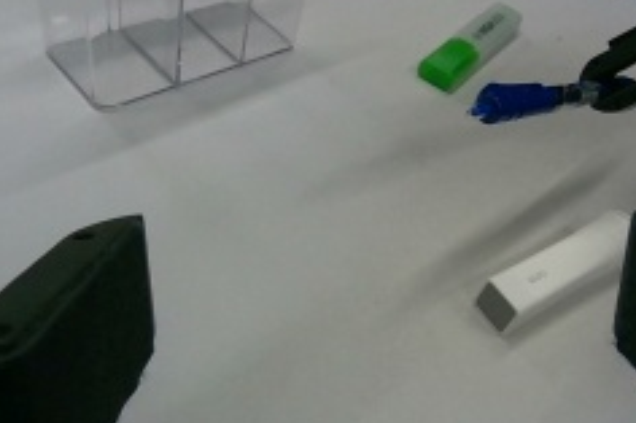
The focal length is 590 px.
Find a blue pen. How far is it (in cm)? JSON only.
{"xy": [507, 101], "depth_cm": 23.1}
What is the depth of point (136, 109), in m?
0.29
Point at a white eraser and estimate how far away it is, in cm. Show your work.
Position in the image: (583, 257)
Edges: (547, 249), (570, 289)
Span in pixels = sqrt((570 - 547)**2 + (289 - 249)**2) = 46 px
Actual span ~ 1.9 cm
Distance = focal length * actual span / span in pixels = 590 * 1.9 / 46 = 24.4 cm
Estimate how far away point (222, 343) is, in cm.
21.4
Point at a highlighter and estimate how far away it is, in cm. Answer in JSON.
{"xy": [448, 66], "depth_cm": 35.6}
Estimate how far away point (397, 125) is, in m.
0.33
